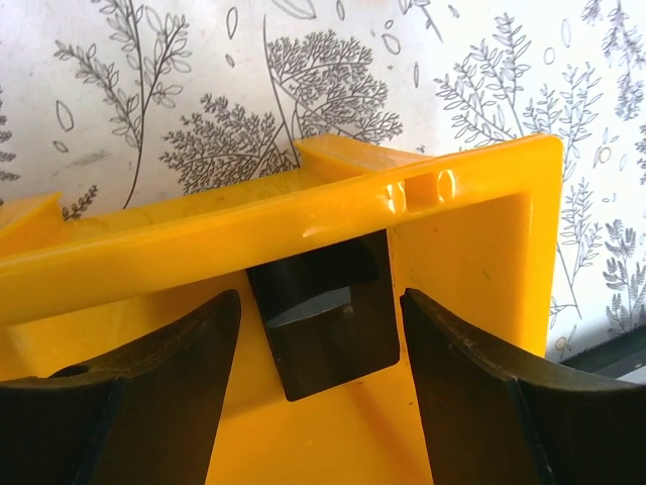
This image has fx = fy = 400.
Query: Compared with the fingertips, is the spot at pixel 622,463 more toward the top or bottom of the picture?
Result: The spot at pixel 622,463 is closer to the bottom edge than the fingertips.
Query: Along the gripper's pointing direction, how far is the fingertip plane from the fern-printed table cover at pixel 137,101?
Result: The fern-printed table cover at pixel 137,101: 0.033 metres.
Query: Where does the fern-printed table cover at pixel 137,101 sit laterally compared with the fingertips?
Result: Probably 0.057 metres left.
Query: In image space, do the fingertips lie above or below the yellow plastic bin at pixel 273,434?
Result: In the camera image, the fingertips are above the yellow plastic bin at pixel 273,434.
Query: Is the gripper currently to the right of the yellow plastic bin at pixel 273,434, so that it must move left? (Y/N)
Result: Y
